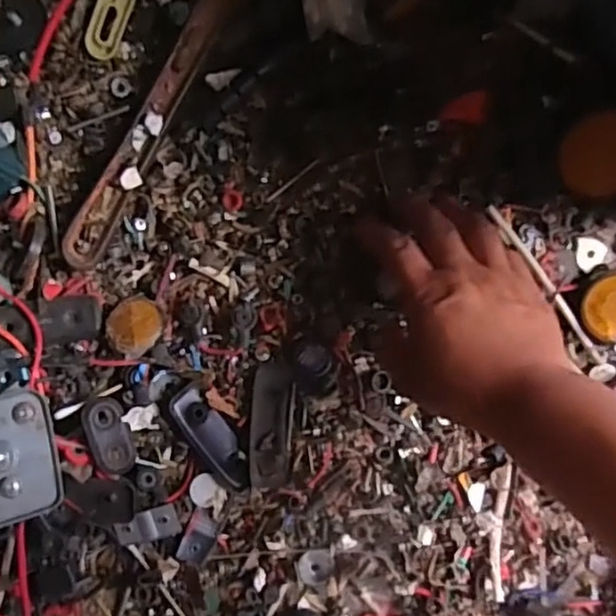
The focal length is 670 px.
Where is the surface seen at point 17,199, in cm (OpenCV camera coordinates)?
(-19.5, -7.1, 44.5)

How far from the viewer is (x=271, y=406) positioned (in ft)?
1.476

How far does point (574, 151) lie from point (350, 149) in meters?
0.142

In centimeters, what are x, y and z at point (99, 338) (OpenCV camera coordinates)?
(-14.4, 2.2, 45.0)

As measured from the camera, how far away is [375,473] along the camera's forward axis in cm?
47.0

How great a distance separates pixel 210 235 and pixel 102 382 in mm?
124

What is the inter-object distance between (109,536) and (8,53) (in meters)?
0.338

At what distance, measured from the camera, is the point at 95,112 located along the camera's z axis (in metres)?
0.458

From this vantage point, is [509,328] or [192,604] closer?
[509,328]

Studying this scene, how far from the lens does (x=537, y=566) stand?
18.50 inches

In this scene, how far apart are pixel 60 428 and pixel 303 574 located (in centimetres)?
20.0

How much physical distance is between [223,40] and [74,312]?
7.94 inches

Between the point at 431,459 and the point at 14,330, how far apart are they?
0.298 metres

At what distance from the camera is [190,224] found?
0.464m

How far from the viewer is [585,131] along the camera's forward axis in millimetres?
464

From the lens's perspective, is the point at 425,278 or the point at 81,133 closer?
the point at 425,278

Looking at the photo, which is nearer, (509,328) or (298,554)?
(509,328)

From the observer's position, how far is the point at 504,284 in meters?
0.398

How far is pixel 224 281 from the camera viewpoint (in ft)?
1.502

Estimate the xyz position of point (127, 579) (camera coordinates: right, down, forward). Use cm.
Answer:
(-13.2, 19.9, 46.0)

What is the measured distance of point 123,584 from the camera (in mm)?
460
